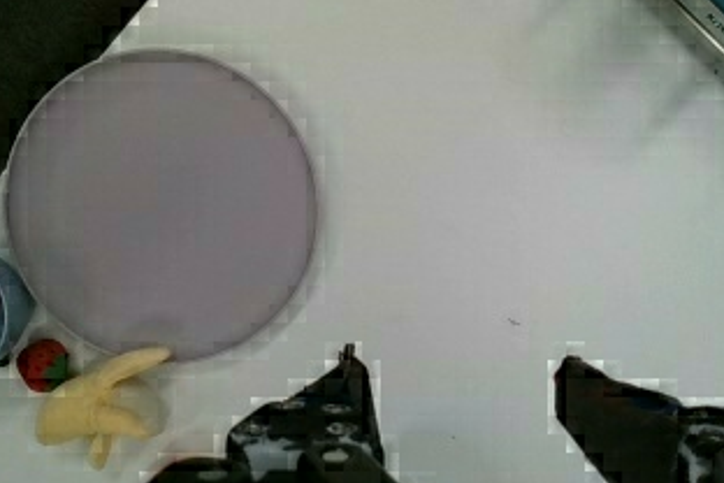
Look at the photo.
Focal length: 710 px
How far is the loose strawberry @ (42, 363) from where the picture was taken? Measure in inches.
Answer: Approx. 20.9 in.
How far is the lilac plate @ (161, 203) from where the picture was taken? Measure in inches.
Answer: Approx. 21.3 in.
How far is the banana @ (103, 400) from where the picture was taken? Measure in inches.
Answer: Approx. 20.2 in.
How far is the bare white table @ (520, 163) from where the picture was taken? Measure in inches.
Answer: Approx. 22.0 in.
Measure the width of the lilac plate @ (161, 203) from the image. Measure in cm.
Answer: Approx. 23.0 cm.
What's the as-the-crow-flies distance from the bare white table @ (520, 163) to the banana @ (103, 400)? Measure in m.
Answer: Approx. 0.360 m.
